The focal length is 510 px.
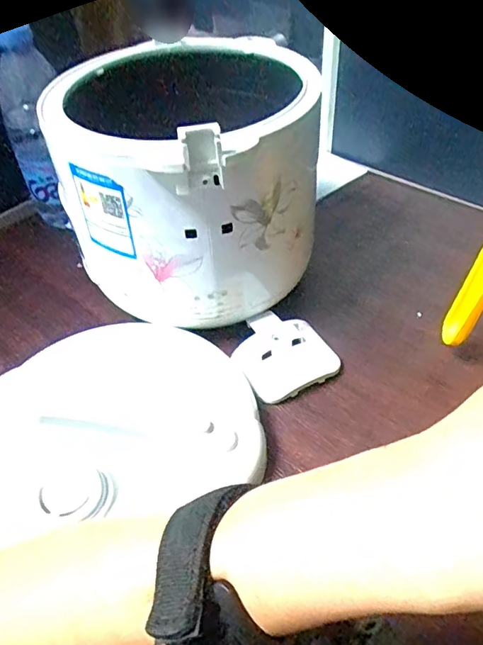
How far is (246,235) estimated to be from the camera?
0.36m

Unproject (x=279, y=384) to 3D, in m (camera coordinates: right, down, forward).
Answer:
(0.029, 0.048, 0.394)

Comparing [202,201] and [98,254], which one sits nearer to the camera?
[202,201]

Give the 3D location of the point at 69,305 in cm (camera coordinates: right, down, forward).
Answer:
(-26.4, -2.5, 78.5)

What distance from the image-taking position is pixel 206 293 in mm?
387

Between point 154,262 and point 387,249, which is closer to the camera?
point 154,262

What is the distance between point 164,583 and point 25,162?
446mm

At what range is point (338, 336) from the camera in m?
0.43

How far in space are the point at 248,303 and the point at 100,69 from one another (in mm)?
226

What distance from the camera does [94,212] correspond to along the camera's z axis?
1.162ft

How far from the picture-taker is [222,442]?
32.8cm

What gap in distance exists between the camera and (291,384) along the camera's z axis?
39.4 cm

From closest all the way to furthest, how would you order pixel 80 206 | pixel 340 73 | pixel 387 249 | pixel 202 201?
pixel 202 201 < pixel 80 206 < pixel 387 249 < pixel 340 73

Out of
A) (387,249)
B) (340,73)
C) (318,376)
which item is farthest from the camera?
(340,73)

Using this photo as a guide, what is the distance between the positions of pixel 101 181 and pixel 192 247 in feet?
0.24

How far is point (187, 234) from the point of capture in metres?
0.35

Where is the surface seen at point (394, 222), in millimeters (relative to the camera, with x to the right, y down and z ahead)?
(166, -108, 556)

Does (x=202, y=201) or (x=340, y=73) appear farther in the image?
(x=340, y=73)

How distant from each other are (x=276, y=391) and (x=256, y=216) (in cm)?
13.2

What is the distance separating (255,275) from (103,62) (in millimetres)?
222

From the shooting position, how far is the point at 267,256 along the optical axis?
1.258ft

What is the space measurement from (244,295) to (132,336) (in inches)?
3.76

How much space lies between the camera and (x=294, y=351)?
16.27 inches
